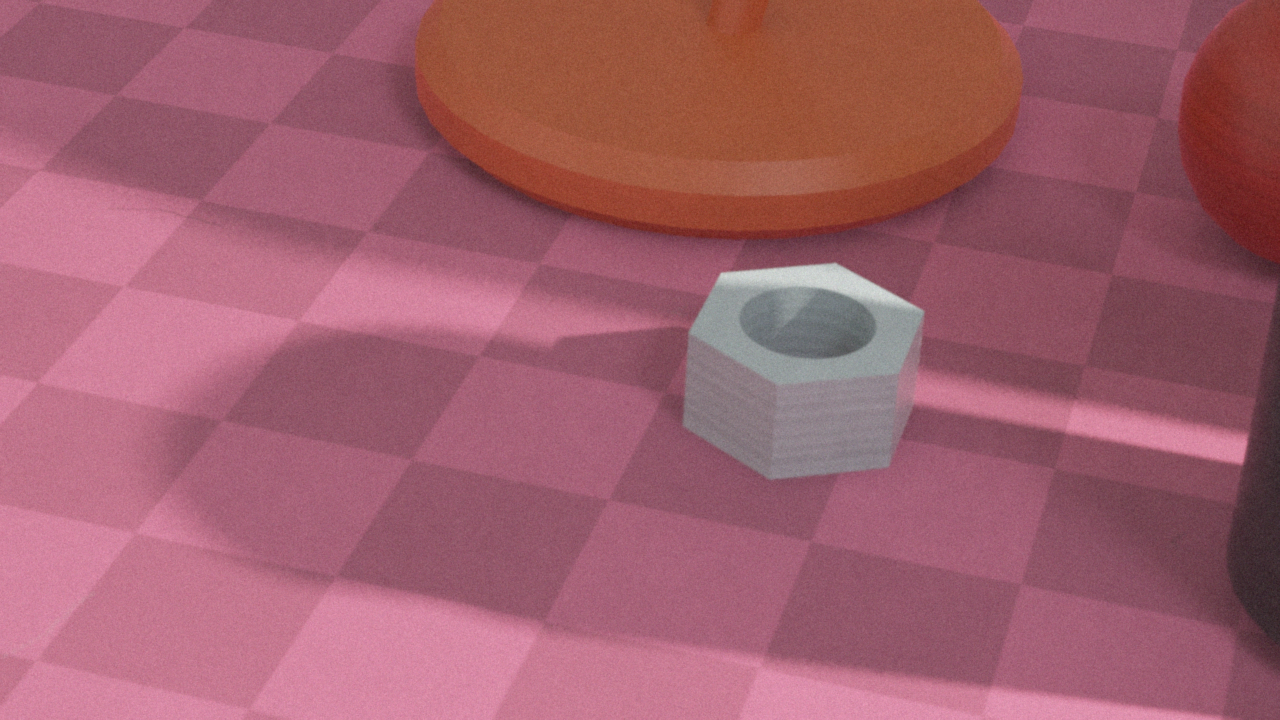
What's the distance from my viewpoint to the nut @ (802, 396)?
Answer: From the lens, the nut @ (802, 396) is about 0.481m away.
distance from camera to pixel (595, 61)?
Answer: The distance between the lens and pixel (595, 61) is 0.587m.
Compute the depth of pixel (646, 145) in camera coordinates.
Answer: Relative to the camera, pixel (646, 145) sits at a depth of 0.556m.
